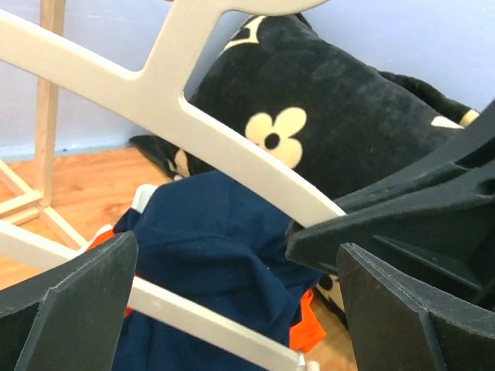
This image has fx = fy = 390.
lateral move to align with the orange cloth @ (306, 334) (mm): right: 69
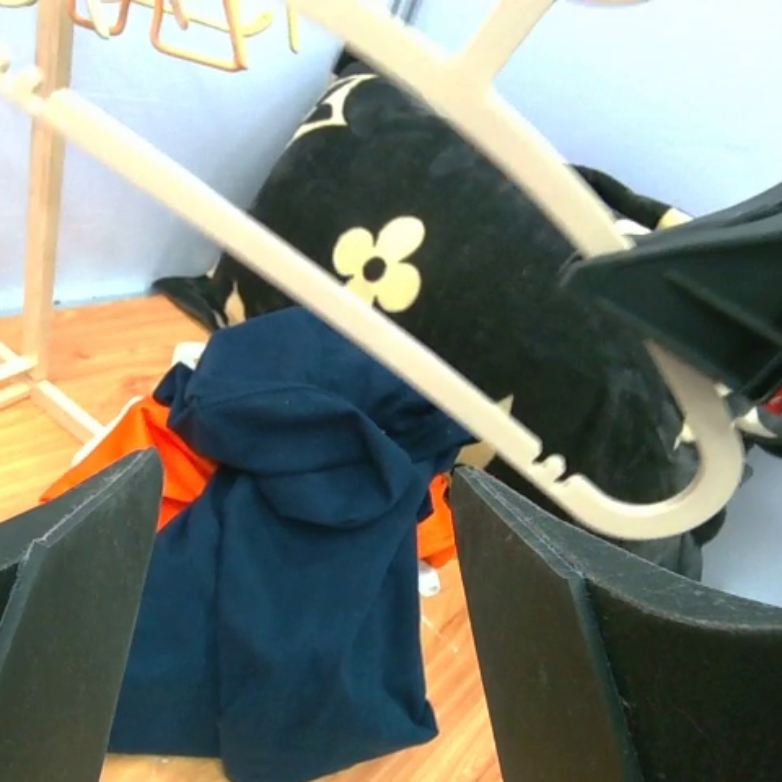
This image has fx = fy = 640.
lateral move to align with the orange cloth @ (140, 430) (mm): left: 107
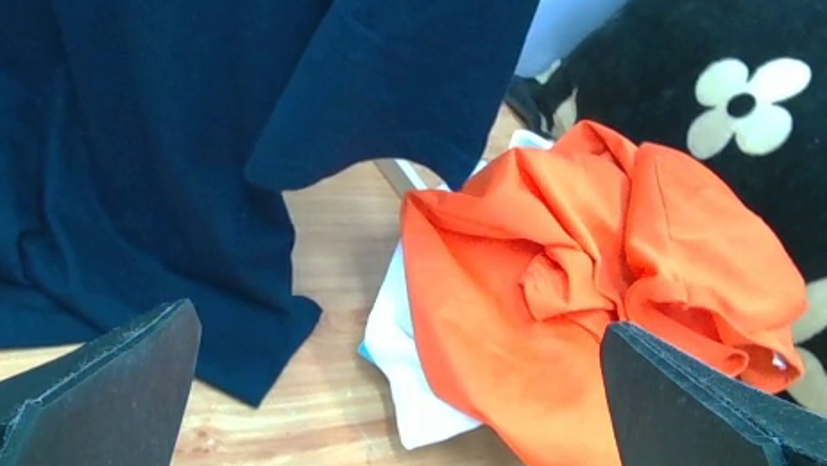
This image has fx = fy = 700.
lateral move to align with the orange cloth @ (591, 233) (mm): right: 124
